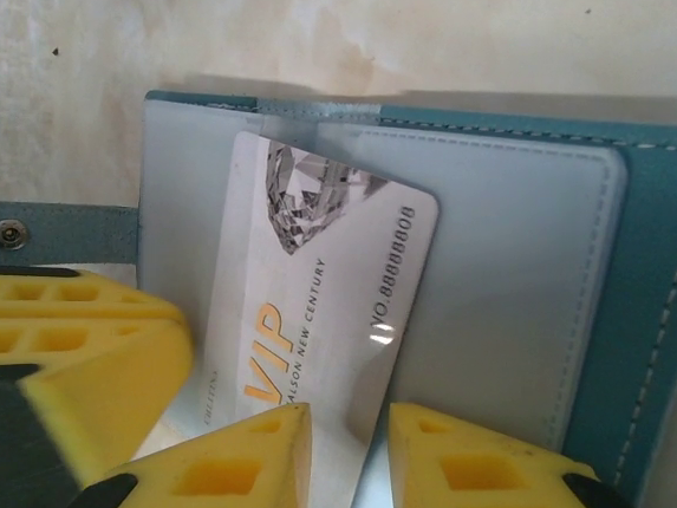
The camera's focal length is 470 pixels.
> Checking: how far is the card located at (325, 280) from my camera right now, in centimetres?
Approx. 10.0 cm.
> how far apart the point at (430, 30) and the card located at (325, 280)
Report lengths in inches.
Approx. 2.1 in.
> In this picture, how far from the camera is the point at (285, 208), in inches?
Approx. 4.1 in.
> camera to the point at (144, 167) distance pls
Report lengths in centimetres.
Approx. 14.5 cm.
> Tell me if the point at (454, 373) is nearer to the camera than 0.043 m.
No.
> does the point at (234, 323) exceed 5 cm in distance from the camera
Yes.
